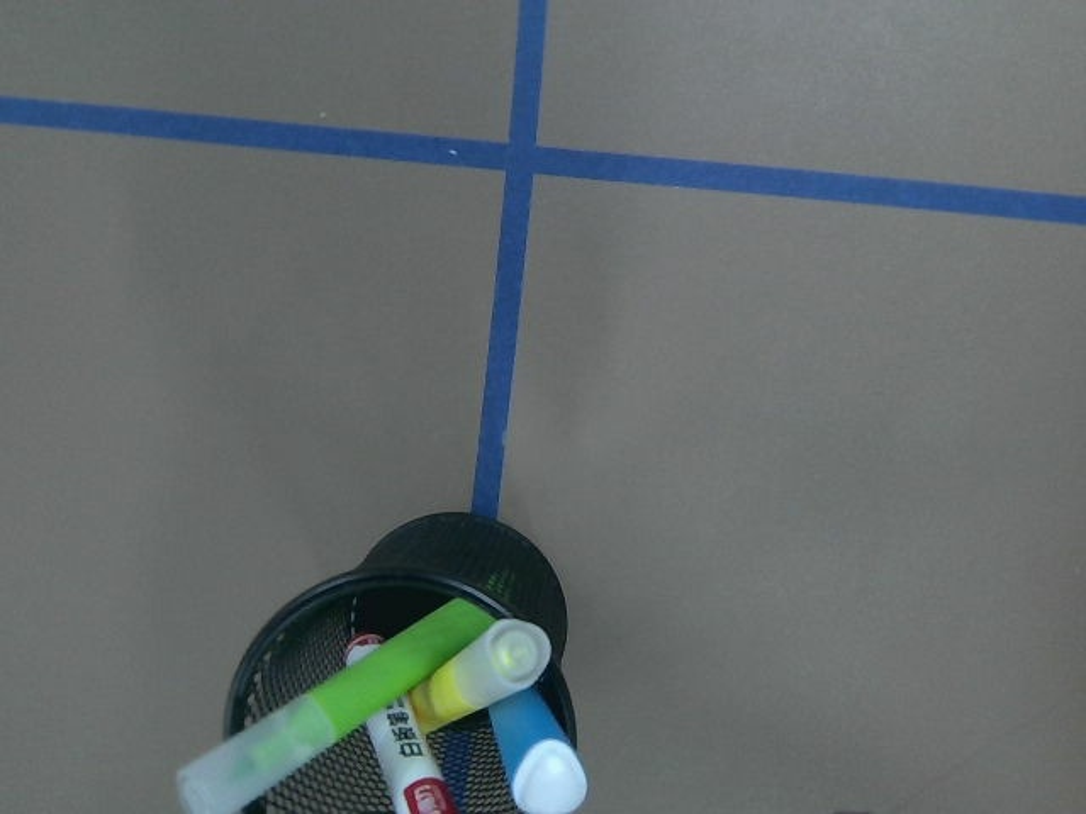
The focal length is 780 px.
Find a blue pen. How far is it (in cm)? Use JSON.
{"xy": [548, 780], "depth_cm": 17.0}
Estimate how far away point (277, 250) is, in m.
0.29
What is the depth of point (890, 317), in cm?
28.4
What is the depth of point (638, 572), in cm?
29.1
